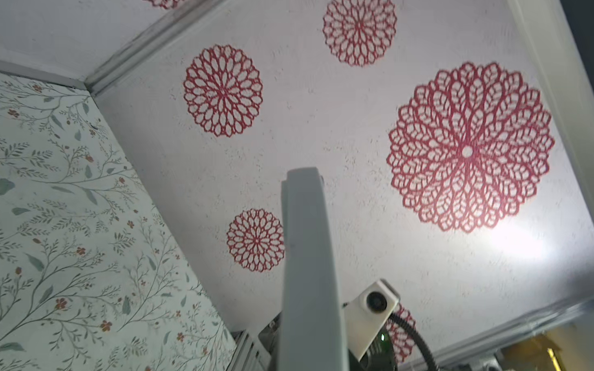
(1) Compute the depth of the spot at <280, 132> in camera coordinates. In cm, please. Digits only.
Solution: 71.4
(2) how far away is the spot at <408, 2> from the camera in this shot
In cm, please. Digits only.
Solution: 63.6
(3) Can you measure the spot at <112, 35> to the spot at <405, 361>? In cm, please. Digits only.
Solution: 107.4
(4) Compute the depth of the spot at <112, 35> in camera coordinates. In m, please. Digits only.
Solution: 0.651
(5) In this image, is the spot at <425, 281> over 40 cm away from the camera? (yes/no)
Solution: yes
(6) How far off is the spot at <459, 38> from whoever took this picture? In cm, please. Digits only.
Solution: 63.1
